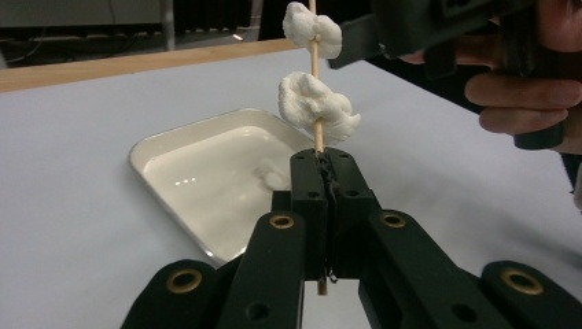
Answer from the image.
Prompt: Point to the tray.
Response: x=158, y=147

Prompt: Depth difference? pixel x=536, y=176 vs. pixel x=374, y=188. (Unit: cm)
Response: 8.1 centimeters

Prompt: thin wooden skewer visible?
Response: yes

